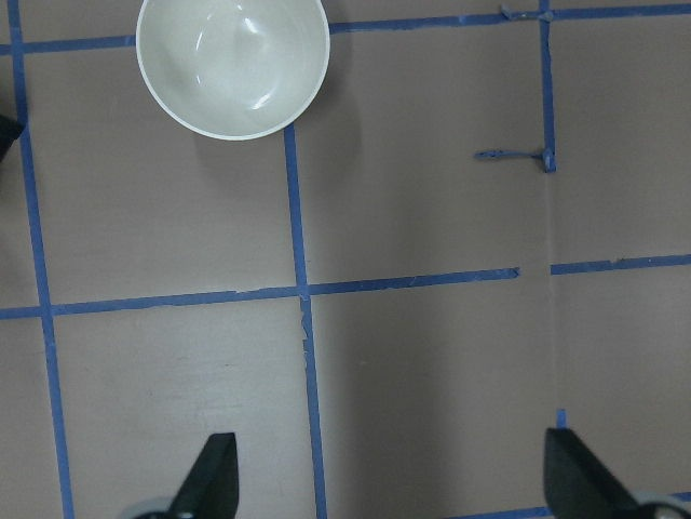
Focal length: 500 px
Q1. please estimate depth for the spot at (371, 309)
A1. Roughly 47.6 cm.

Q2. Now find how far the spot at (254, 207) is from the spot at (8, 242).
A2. Roughly 22.8 cm.

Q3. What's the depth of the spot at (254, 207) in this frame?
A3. Roughly 46.7 cm.

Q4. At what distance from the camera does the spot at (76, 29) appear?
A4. Roughly 45.1 cm.

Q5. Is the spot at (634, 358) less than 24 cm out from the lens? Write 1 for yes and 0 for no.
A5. 0

